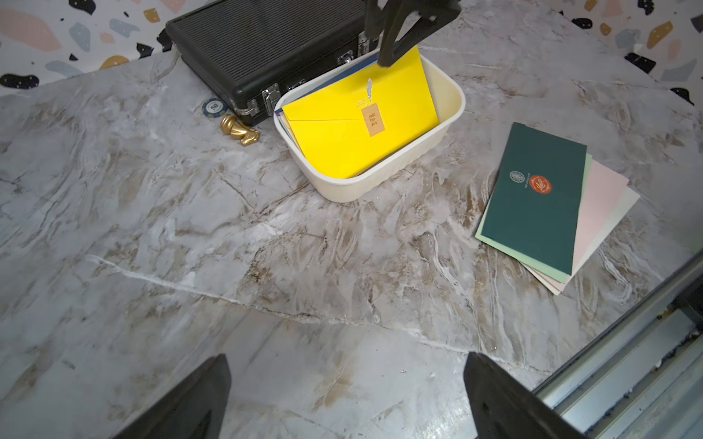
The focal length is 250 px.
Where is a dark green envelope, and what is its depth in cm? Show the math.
Position in the image: (533, 198)
Edge pixels: (496, 185), (578, 209)
Span in pixels = √((578 − 496)² + (209 − 185)²) = 85 px
True span ≈ 11.2 cm
Distance from the camera = focal length × true span ÷ span in pixels = 250 × 11.2 ÷ 85 = 32.9 cm
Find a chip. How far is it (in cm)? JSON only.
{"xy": [215, 107], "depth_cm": 39.5}
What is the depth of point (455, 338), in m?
0.273
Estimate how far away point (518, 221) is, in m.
0.326
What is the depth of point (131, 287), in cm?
28.3
